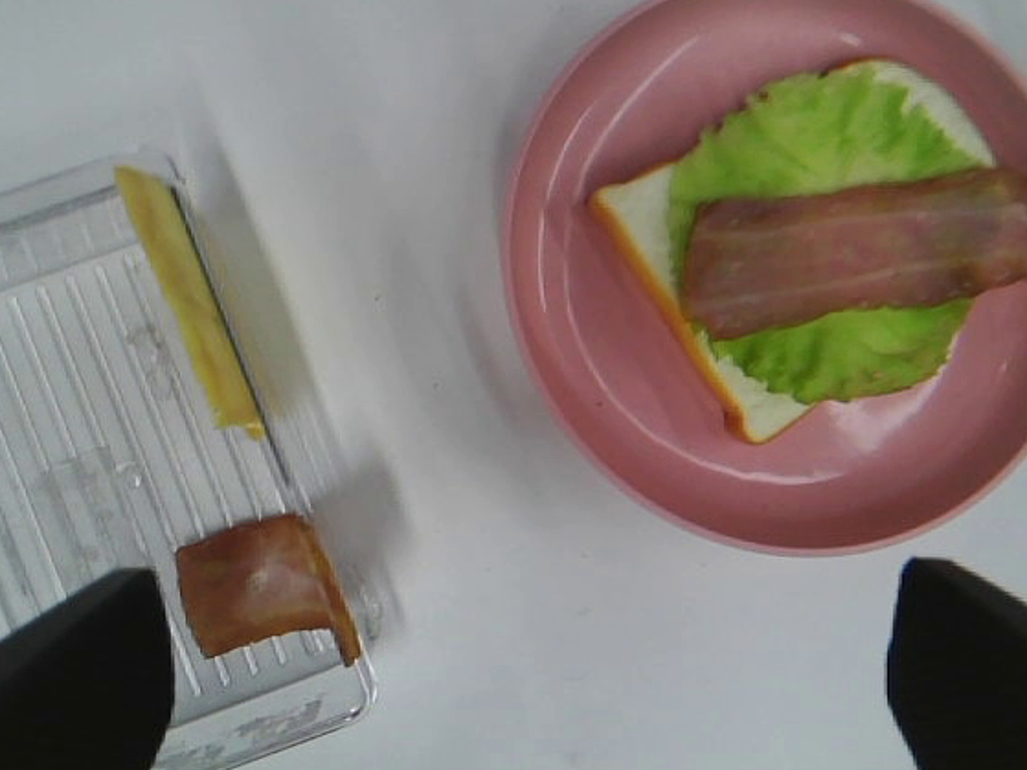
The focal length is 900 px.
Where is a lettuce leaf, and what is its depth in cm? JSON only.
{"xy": [814, 135], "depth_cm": 32.1}
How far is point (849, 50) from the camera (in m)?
0.338
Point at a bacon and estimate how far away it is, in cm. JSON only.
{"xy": [932, 241], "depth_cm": 31.9}
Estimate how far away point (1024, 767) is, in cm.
9.4
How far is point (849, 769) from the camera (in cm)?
34.7
